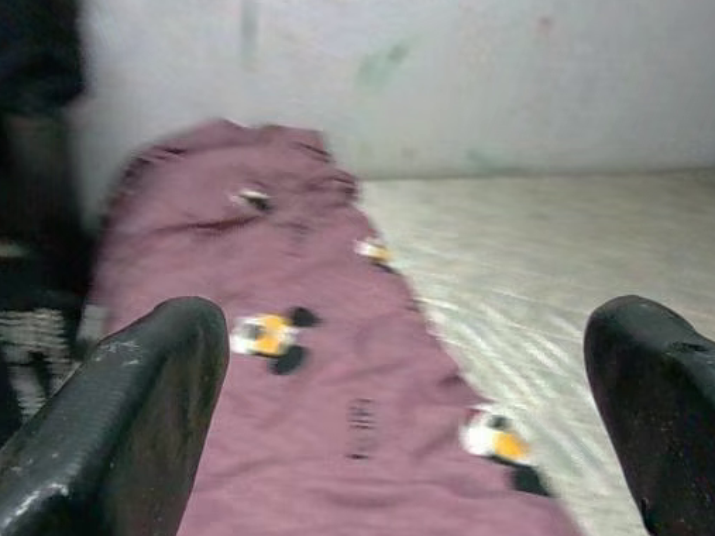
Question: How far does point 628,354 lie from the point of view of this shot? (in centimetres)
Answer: 8.6 centimetres.

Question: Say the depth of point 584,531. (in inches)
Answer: 20.8 inches.

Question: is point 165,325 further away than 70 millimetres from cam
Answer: Yes.

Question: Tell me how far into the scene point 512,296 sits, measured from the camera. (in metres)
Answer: 0.933 metres.

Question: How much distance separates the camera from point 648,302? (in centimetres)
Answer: 9.3 centimetres.

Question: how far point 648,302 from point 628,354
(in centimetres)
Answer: 1.2 centimetres.

